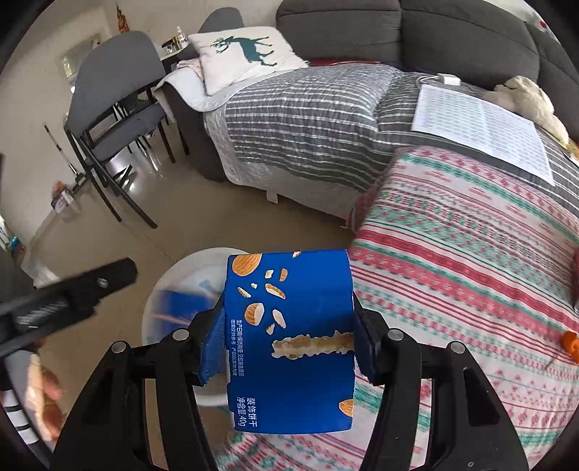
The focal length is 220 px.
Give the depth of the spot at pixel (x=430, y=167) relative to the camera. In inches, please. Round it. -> 10
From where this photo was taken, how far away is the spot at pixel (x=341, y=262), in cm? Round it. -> 11
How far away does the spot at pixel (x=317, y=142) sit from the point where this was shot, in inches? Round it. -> 17
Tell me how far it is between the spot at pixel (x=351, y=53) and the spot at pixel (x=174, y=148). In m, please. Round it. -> 1.32
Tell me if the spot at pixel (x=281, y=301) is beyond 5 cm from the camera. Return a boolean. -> true
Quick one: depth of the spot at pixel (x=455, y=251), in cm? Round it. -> 19
